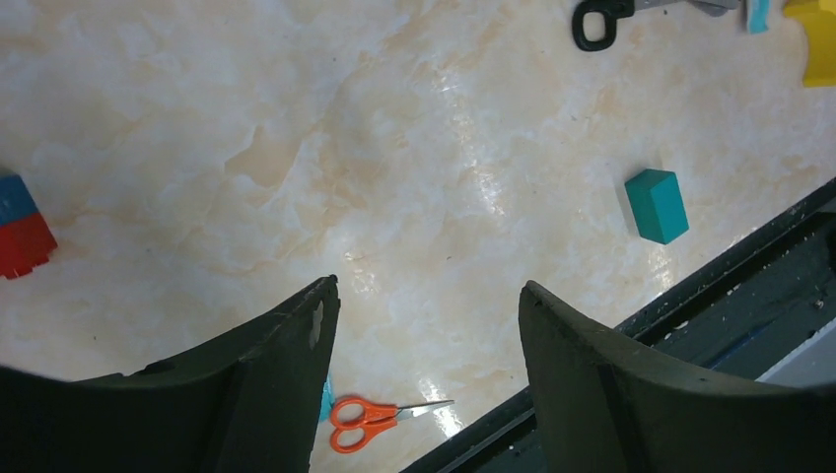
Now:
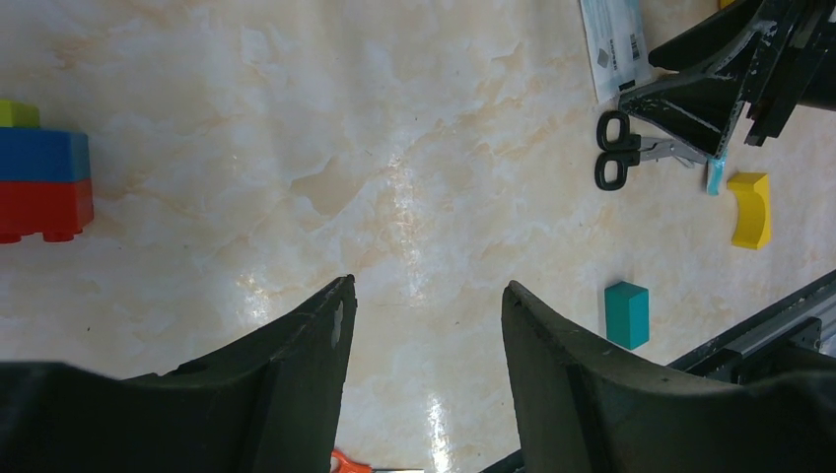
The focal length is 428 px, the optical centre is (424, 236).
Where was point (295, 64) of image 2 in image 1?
[183, 44]
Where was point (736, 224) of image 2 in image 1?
[807, 57]
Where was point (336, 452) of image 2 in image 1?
[358, 399]
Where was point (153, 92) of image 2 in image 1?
[59, 117]
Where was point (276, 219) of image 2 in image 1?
[222, 203]
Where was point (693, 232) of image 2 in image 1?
[739, 86]
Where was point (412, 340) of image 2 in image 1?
[403, 285]
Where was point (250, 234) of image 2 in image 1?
[203, 223]
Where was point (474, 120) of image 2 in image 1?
[404, 39]
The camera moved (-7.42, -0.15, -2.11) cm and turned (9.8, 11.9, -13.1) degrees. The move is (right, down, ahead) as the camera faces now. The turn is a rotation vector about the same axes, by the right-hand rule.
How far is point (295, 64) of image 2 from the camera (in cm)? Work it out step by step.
Match in image 1: (183, 44)
Lens distortion: small
With the camera's turn undone = (183, 44) rotated by (-9.8, -11.9, 13.1) degrees = (122, 45)
Shift in x = 122 - 295 = -173 px
Pixels from centre = 122 - 424 = -302 px
Depth = (focal length * move right - pixels from centre * move ahead) / shift = (428 * (-7.42) - (-302) * (-2.11)) / (-173) = (-3175.76 - 637.22) / (-173) = -3812.98 / (-173) = 22.0 cm
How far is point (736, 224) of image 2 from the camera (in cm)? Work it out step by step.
Match in image 1: (807, 57)
Lens distortion: small
With the camera's turn undone = (807, 57) rotated by (-9.8, -11.9, 13.1) degrees = (678, 221)
Shift in x = 678 - 736 = -58 px
Pixels from centre = 678 - 424 = 254 px
Depth = (focal length * move right - pixels from centre * move ahead) / shift = (428 * (-7.42) - 254 * (-2.11)) / (-58) = (-3175.76 - (-535.94)) / (-58) = -2639.82 / (-58) = 45.5 cm
